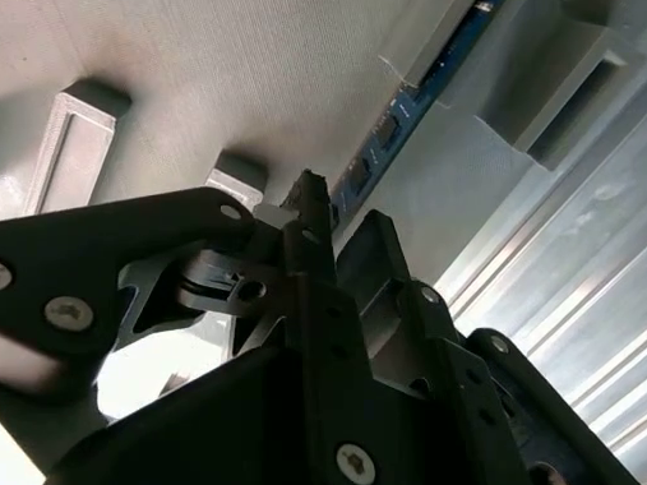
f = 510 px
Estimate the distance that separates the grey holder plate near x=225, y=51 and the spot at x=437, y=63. 2.4 inches.
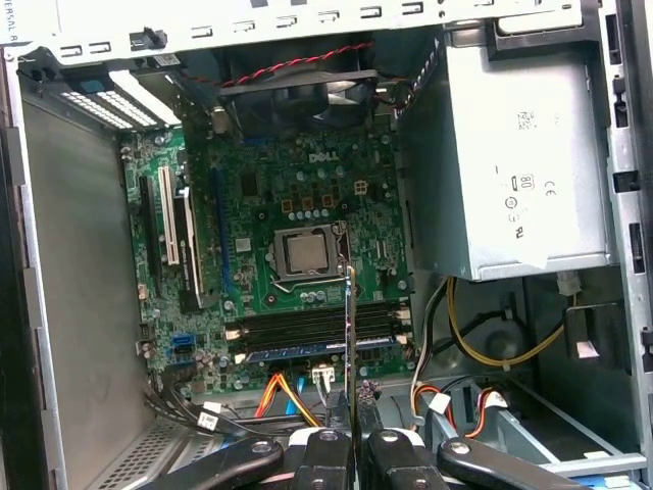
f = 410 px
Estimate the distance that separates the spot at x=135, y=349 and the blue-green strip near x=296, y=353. 5.6 inches.
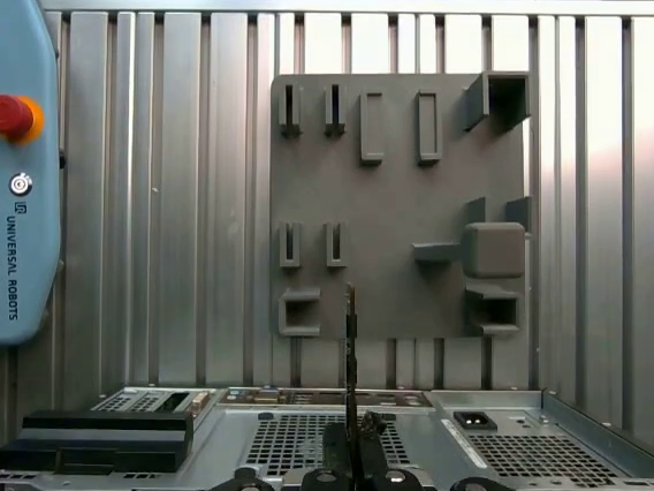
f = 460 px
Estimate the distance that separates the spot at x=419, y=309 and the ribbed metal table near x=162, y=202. 9.0 inches.
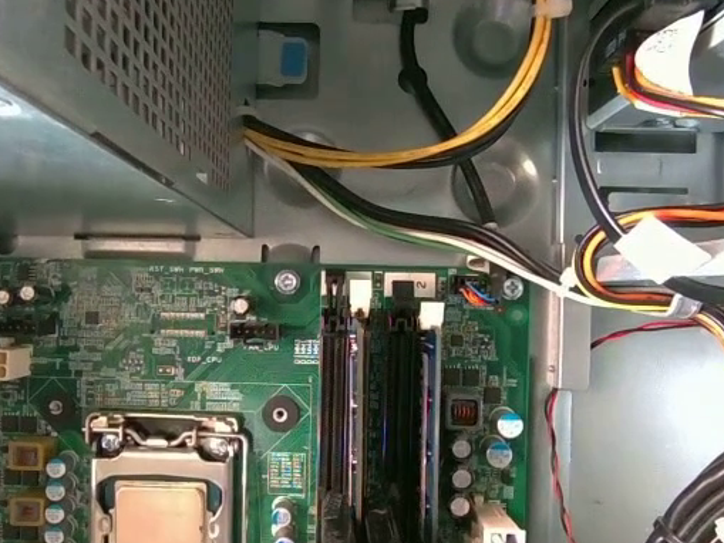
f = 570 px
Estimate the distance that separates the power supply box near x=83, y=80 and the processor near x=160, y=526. 6.0 inches.
